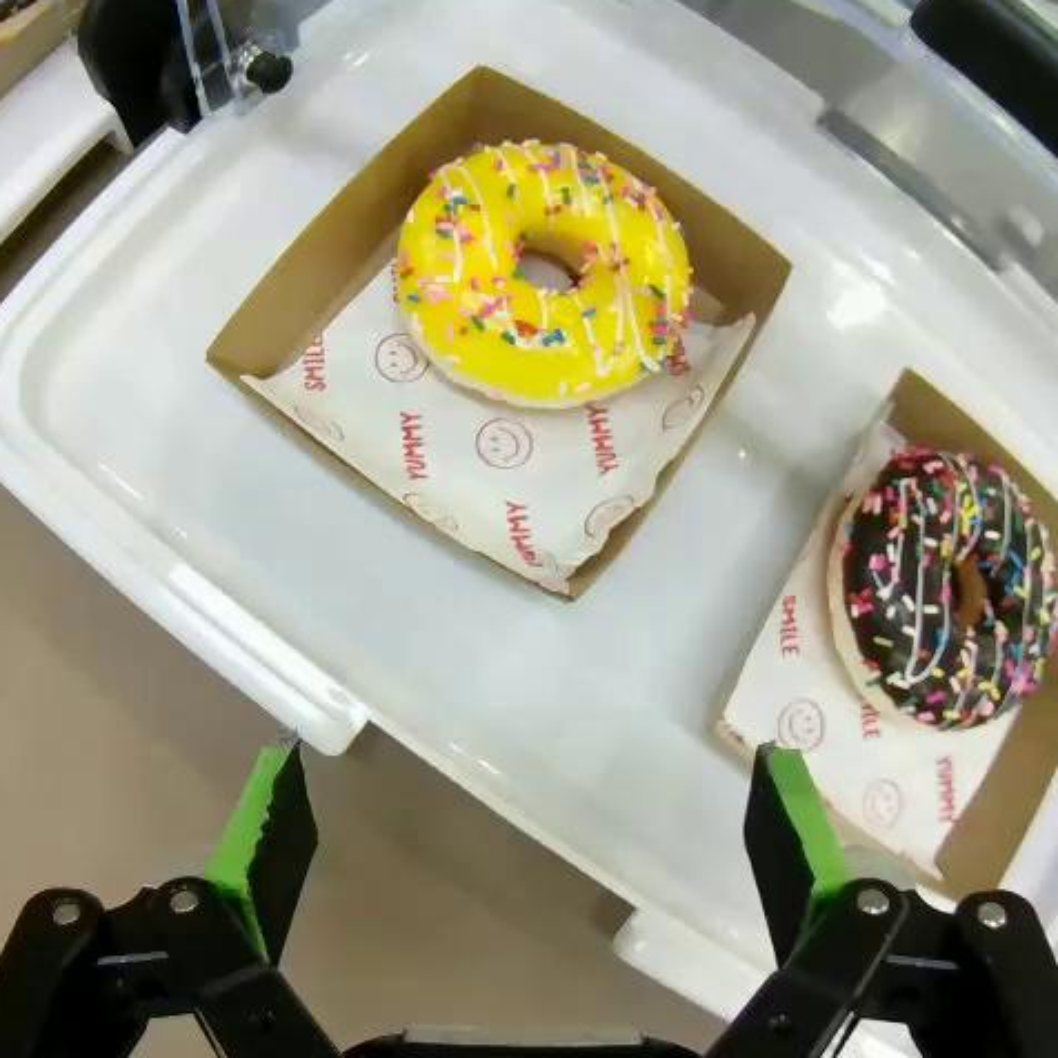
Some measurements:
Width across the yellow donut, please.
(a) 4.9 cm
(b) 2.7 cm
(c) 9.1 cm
(c)
